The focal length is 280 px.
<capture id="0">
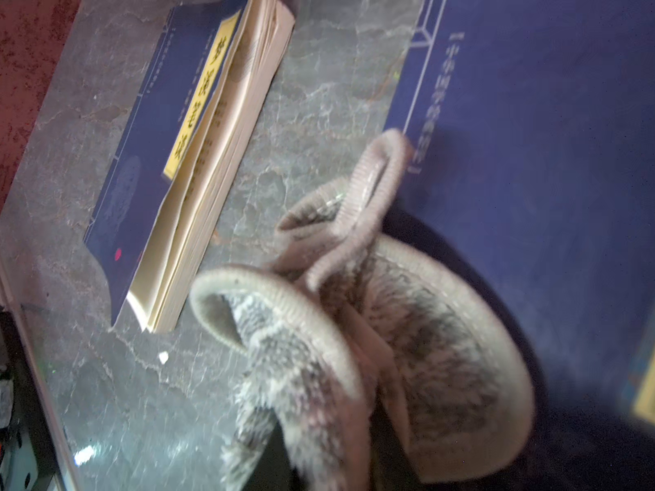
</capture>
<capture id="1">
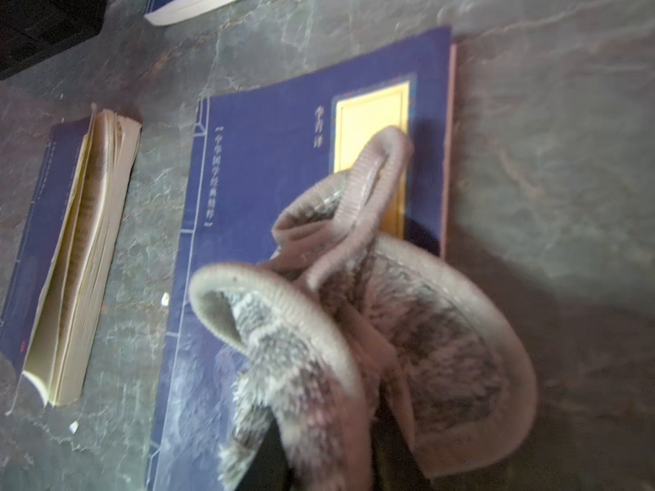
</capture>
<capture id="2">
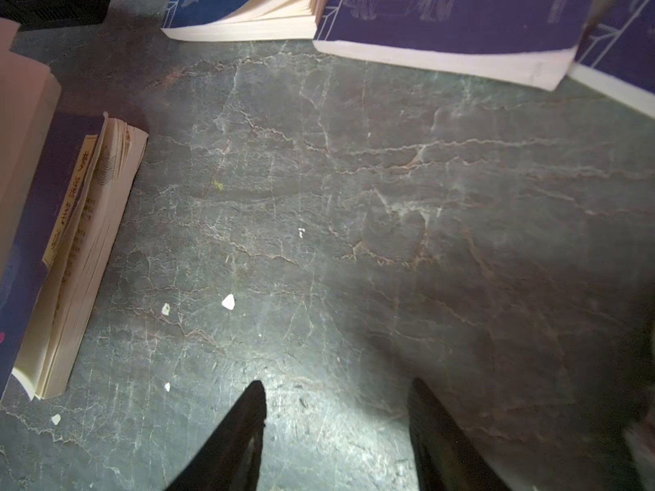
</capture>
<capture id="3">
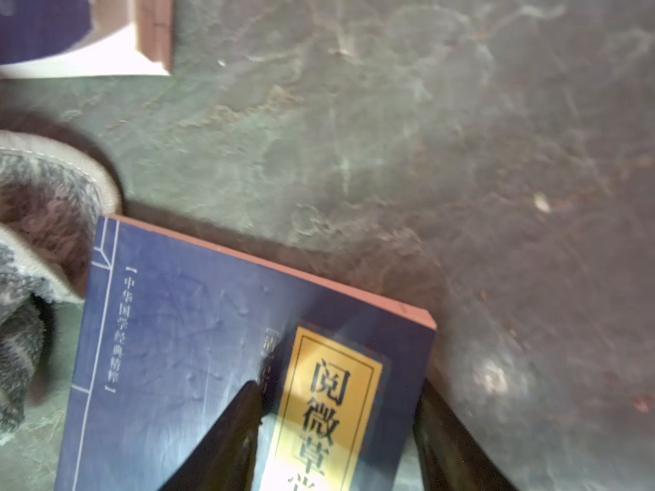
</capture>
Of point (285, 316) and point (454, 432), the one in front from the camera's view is point (454, 432).
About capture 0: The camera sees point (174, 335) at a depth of 17.2 centimetres.
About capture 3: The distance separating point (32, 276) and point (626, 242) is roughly 20.9 centimetres.
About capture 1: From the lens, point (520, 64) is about 9.7 centimetres away.
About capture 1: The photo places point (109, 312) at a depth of 19.6 centimetres.
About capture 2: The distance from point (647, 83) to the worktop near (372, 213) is 12.3 centimetres.
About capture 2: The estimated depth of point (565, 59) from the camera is 11.4 centimetres.
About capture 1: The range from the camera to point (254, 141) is 14.0 centimetres.
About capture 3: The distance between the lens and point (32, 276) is 11.1 centimetres.
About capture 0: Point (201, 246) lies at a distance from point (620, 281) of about 18.3 centimetres.
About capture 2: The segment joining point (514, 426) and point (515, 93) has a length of 14.4 centimetres.
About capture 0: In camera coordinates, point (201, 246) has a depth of 16.8 centimetres.
